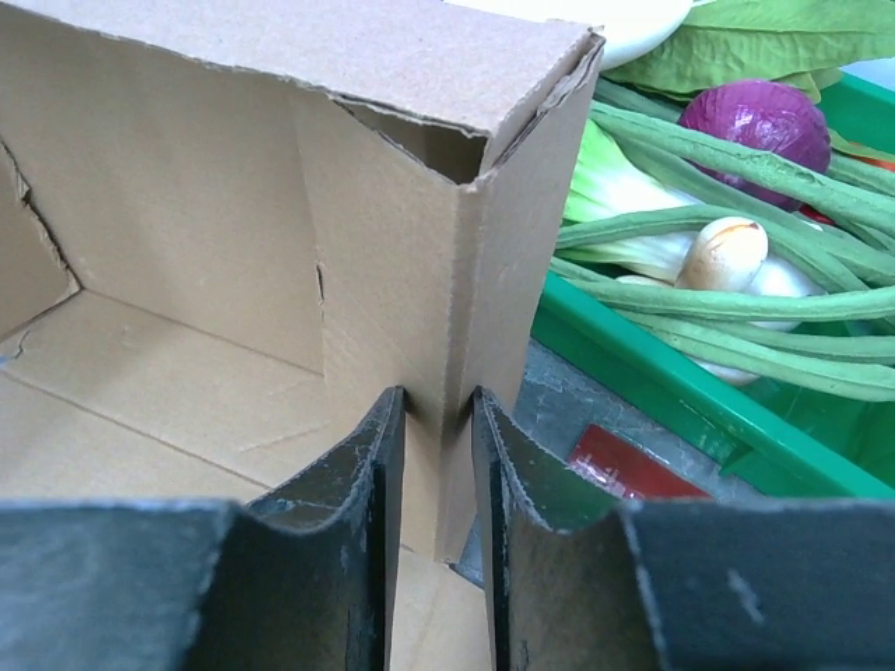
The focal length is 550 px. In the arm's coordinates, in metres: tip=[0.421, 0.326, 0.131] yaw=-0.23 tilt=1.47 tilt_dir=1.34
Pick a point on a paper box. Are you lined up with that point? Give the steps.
Paper box: at (274, 208)
Spot straight below the gripper: (436, 403)
Error right in the picture ≈ -0.058 m
Error up in the picture ≈ 0.080 m
Picture right, in the arm's axes = (cos(yaw), sin(yaw)) = (cos(-0.23), sin(-0.23)) = (0.974, -0.228)
Picture up, in the arm's axes = (-sin(yaw), cos(yaw)) = (0.228, 0.974)
Move = error right × picture right + error up × picture up = -0.058 × (0.974, -0.228) + 0.080 × (0.228, 0.974) = (-0.038, 0.091) m
Goal = tip + move = (0.421, 0.326) + (-0.038, 0.091) = (0.383, 0.417) m
Length of the move = √((-0.038)² + 0.091²) = 0.099 m
Lined up (within 0.02 m)? 0.099 ≥ 0.02, so no
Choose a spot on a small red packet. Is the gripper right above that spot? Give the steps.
Small red packet: at (604, 457)
Spot straight below the gripper: (436, 403)
Error right in the picture ≈ 0.082 m
Error up in the picture ≈ 0.026 m, ignoring height (the point only appears below the landing spot because of the viewpoint)
Picture right, in the arm's axes = (cos(yaw), sin(yaw)) = (cos(-0.23), sin(-0.23)) = (0.974, -0.228)
Picture up, in the arm's axes = (-sin(yaw), cos(yaw)) = (0.228, 0.974)
Move = error right × picture right + error up × picture up = 0.082 × (0.974, -0.228) + 0.026 × (0.228, 0.974) = (0.086, 0.007) m
Goal = tip + move = (0.421, 0.326) + (0.086, 0.007) = (0.507, 0.333) m
Length of the move = √(0.086² + 0.007²) = 0.086 m
Lined up (within 0.02 m)? 0.086 ≥ 0.02, so no
